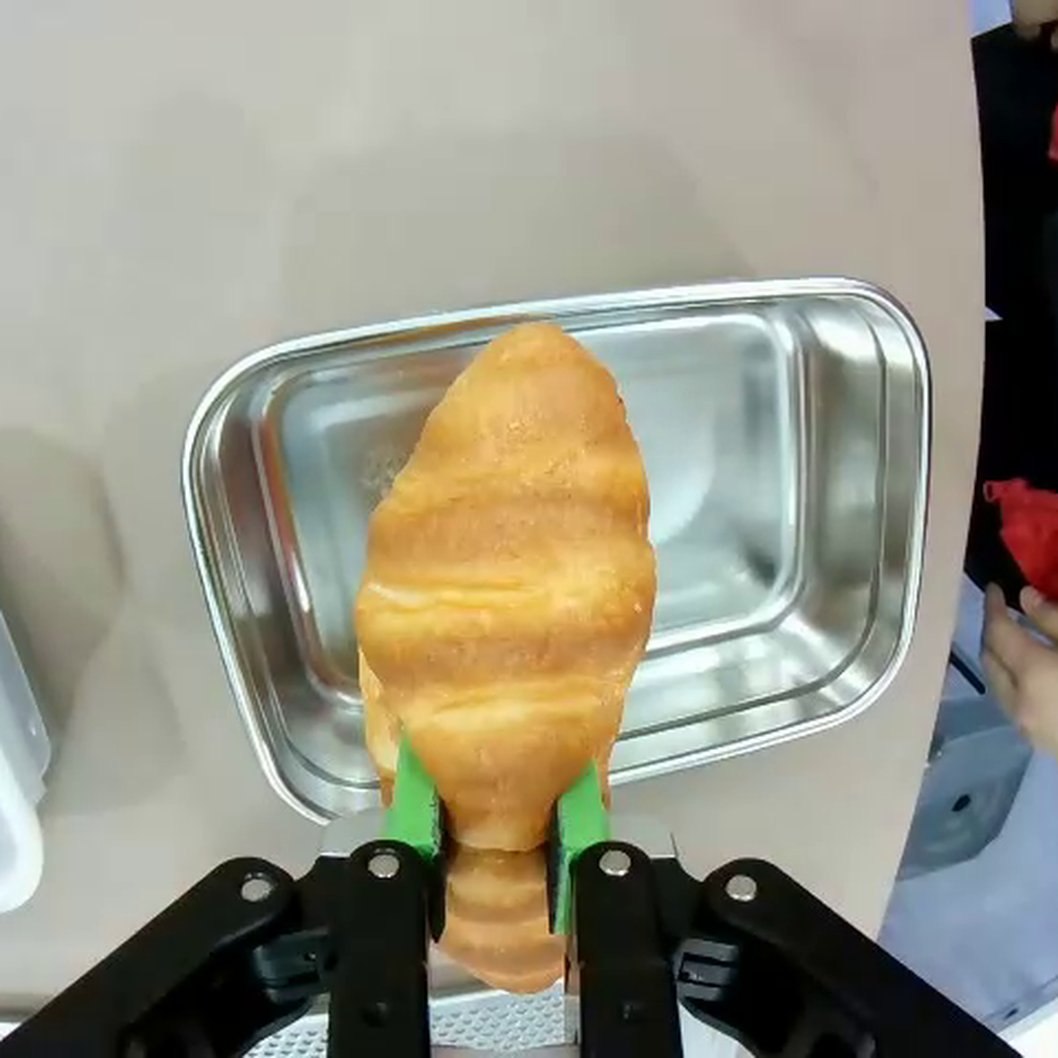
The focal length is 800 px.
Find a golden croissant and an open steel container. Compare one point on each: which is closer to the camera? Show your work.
Golden croissant: pixel (508, 576), depth ≈ 12.0 cm
Open steel container: pixel (757, 508), depth ≈ 24.5 cm
Comparison: 12.0 < 24.5
Answer: golden croissant
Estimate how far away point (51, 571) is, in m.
0.217
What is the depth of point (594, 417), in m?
0.123
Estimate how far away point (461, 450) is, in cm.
12.5
